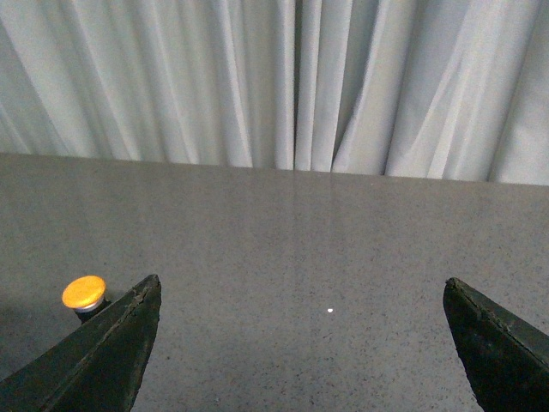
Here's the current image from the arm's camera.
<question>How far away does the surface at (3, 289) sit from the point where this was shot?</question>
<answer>42.1 centimeters</answer>
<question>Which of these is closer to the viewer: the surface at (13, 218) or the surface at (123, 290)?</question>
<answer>the surface at (123, 290)</answer>
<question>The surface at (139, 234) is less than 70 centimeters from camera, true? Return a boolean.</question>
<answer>true</answer>
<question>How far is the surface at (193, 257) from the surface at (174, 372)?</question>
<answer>17.1 centimeters</answer>
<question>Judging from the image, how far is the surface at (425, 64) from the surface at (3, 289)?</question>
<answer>65.1 centimeters</answer>
